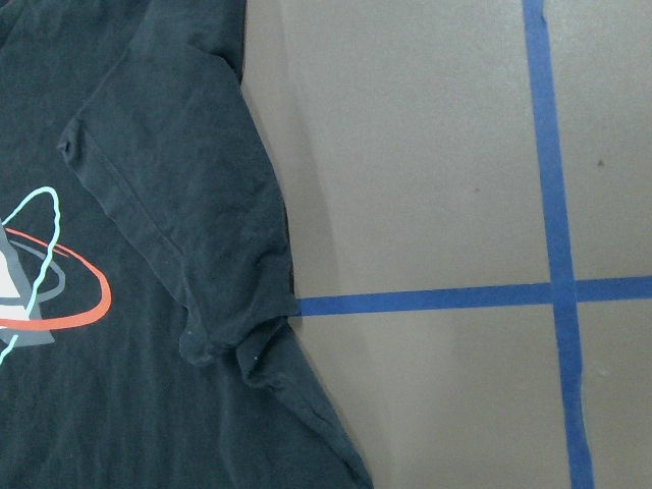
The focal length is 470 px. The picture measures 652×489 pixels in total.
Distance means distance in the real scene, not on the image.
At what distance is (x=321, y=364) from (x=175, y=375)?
0.091 m

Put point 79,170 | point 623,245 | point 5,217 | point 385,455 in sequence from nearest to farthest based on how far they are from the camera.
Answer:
point 623,245
point 385,455
point 79,170
point 5,217

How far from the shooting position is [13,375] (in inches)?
12.61

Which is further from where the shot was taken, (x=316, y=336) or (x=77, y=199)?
(x=77, y=199)

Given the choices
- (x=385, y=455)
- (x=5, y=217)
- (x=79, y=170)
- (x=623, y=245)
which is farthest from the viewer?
(x=5, y=217)

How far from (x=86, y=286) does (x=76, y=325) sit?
26 millimetres

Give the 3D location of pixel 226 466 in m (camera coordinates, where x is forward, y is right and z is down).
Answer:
(0.263, -0.056, 0.124)

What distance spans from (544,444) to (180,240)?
0.698 feet

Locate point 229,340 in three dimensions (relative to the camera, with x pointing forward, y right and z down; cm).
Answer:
(23.8, -4.9, 4.9)

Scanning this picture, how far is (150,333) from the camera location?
28.5cm

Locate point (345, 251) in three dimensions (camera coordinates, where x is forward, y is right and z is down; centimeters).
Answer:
(25.0, 1.0, 0.4)

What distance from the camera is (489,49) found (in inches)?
9.07

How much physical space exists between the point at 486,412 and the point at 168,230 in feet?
0.645

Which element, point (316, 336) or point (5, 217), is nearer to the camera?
point (316, 336)

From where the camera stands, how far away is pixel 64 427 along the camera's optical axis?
302mm

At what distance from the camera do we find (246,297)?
9.37 inches

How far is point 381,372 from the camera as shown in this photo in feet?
0.794

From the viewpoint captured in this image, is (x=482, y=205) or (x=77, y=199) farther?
(x=77, y=199)

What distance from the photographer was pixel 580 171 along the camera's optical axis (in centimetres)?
21.6

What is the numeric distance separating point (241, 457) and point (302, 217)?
0.136 meters

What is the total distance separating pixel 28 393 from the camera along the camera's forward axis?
31.5 centimetres

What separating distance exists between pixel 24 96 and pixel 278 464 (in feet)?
0.973

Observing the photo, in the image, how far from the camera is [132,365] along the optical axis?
0.288 meters
